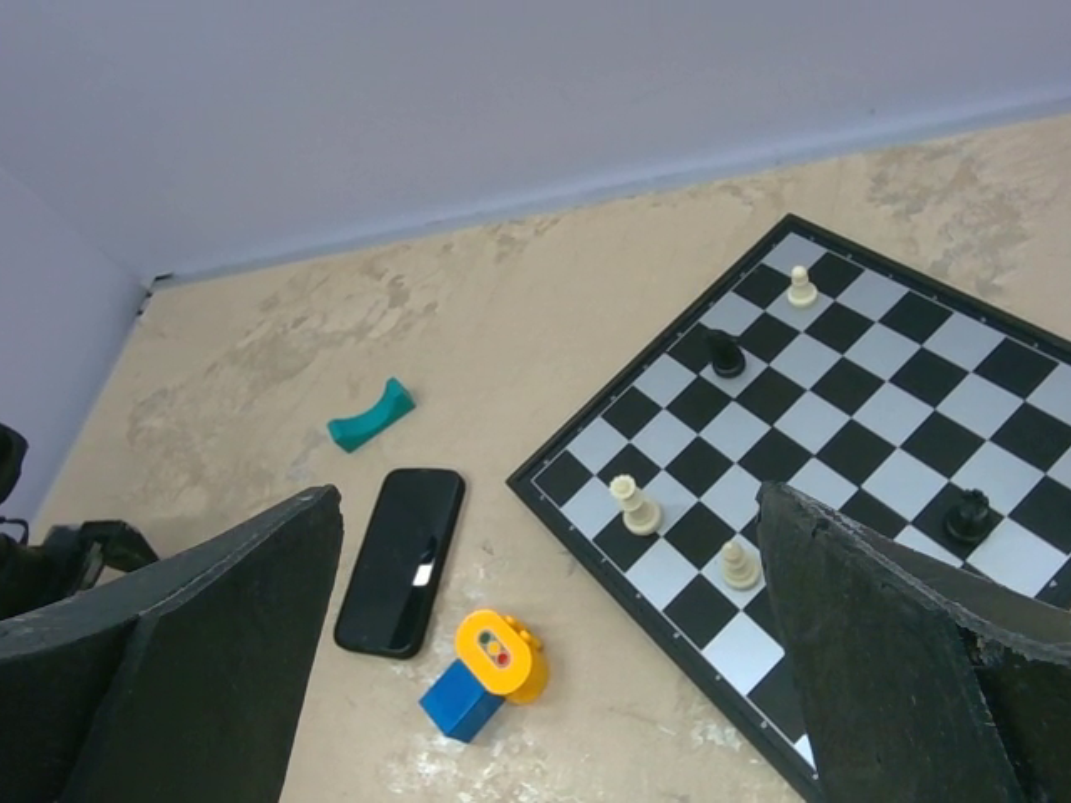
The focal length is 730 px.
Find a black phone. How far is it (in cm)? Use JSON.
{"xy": [382, 626], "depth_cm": 53.9}
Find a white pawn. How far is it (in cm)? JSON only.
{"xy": [638, 509], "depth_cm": 47.6}
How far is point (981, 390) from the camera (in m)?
0.455
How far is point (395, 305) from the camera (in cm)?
74.1
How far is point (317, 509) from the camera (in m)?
0.132
